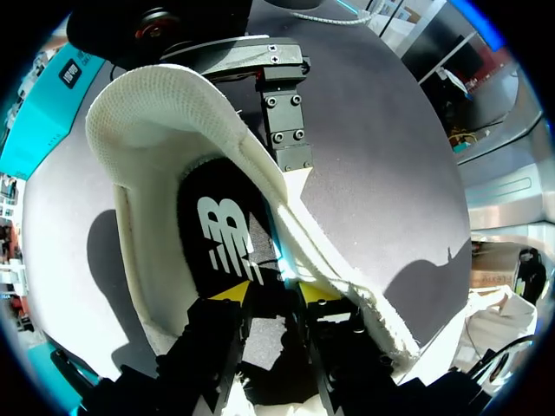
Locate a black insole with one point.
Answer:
[222,217]

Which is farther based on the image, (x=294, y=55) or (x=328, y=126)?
(x=328, y=126)

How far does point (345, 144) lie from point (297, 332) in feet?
0.590

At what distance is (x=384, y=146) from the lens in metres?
0.168

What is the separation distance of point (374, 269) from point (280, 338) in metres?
0.106

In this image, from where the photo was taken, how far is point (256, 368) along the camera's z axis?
12.5 cm

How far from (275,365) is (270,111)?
0.658ft

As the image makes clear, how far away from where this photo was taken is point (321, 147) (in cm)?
15.9

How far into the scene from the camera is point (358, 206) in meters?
0.155

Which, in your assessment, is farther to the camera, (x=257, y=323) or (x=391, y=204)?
(x=391, y=204)

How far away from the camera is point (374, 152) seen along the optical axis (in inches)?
6.49

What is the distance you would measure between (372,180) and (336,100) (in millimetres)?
99

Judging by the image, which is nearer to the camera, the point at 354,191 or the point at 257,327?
the point at 257,327

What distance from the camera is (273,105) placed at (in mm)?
85

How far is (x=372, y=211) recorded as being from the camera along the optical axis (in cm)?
15.6

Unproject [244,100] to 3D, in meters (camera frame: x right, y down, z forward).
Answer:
(-0.031, -0.113, 0.158)

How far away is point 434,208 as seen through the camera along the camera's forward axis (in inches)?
6.58

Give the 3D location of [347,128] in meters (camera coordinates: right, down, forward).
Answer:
(0.074, -0.086, 0.165)
